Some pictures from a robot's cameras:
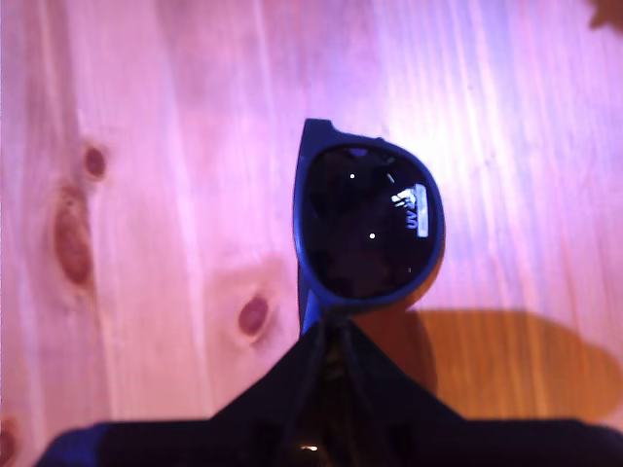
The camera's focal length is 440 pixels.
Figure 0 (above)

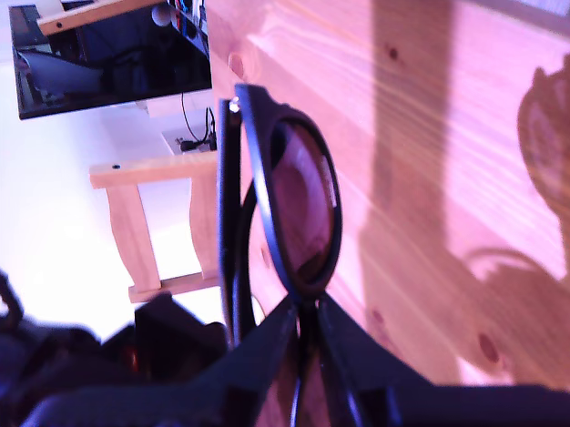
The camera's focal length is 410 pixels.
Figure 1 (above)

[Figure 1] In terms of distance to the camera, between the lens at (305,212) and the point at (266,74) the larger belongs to the point at (266,74).
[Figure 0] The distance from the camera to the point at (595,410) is 14.4 cm.
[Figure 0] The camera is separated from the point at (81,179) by 20.3 cm.
